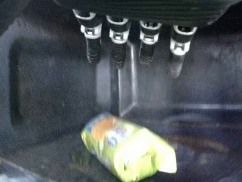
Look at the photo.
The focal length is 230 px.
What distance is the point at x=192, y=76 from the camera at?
38.1 cm
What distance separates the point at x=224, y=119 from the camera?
34.1 cm
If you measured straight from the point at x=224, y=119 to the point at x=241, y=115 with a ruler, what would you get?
2.9 cm
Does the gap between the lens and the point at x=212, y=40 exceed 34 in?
no
